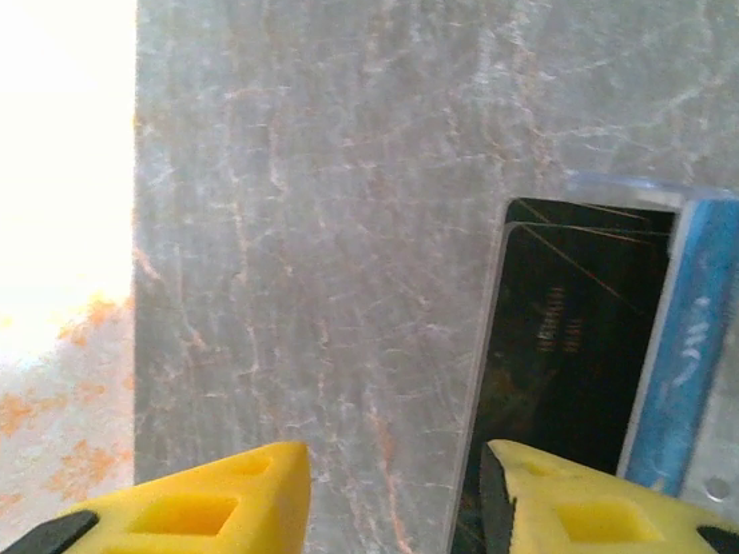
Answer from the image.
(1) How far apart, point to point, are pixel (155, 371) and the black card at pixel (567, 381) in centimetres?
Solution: Approximately 36.7 cm.
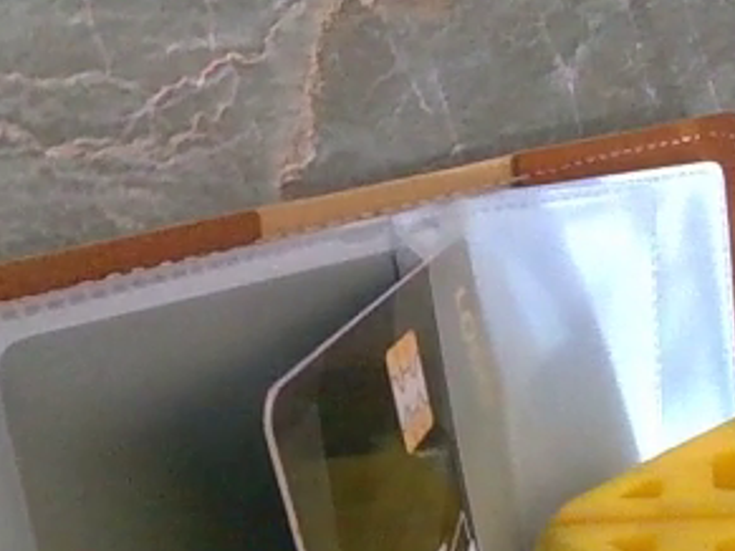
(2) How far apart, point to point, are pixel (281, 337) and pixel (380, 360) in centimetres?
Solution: Approximately 1.1 cm.
